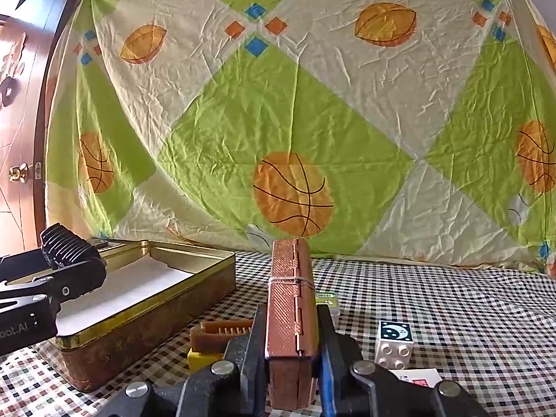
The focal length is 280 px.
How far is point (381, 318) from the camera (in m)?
0.32
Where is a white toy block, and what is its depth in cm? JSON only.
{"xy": [395, 343], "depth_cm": 21.8}
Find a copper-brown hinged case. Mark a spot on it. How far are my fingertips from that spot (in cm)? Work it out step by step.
Where the fingertips would meet: at (292, 317), depth ~ 12.9 cm
Copper-brown hinged case: at (292, 335), depth ~ 9.0 cm
Ahead = object depth - fingertip depth = 9.0 - 12.9 = -3.9 cm
Right of the fingertips ~ 0.0 cm
Down from the fingertips ~ -0.5 cm
Distance = sqrt(ahead**2 + right**2 + down**2) = sqrt((-3.9)**2 + 0.0**2 + (-0.5)**2) = 3.9 cm
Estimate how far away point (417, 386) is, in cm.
7.1
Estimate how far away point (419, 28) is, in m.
0.41
